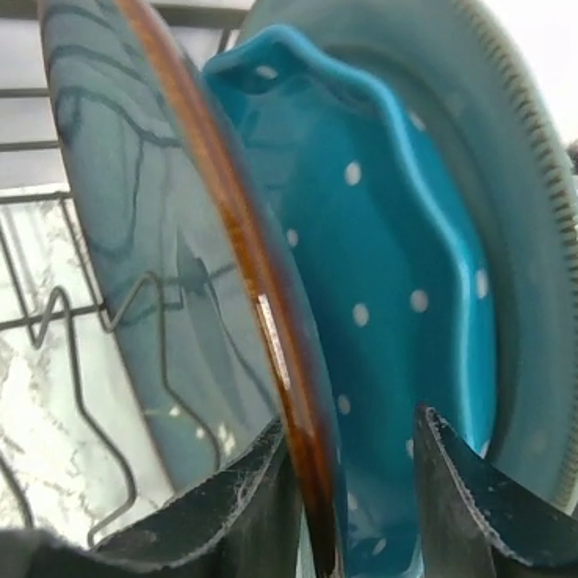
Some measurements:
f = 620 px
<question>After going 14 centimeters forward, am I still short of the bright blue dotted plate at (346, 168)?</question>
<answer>nope</answer>
